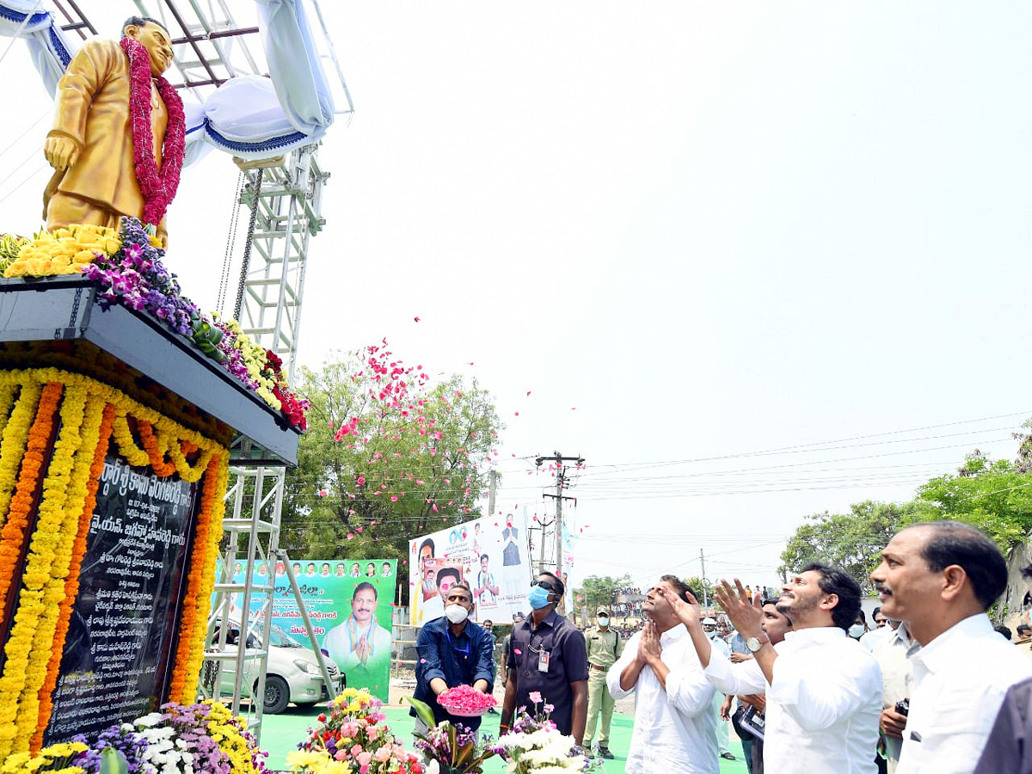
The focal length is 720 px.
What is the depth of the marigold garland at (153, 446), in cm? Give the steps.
Opposite edges: (136, 420), (169, 476)
True size ≈ 34.3 cm
Size in pixels = √((169 - 136)² + (476 - 420)²) = 65 px
Distance = focal length × true size / size in pixels = 720 × 34.3 / 65 = 379.9 cm
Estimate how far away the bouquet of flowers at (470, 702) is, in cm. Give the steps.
Opposite edges: (437, 697), (495, 705)
True size ≈ 27.3 cm
Size in pixels = √((495 - 437)² + (705 - 697)²) = 59 px
Distance = focal length × true size / size in pixels = 720 × 27.3 / 59 = 333.2 cm
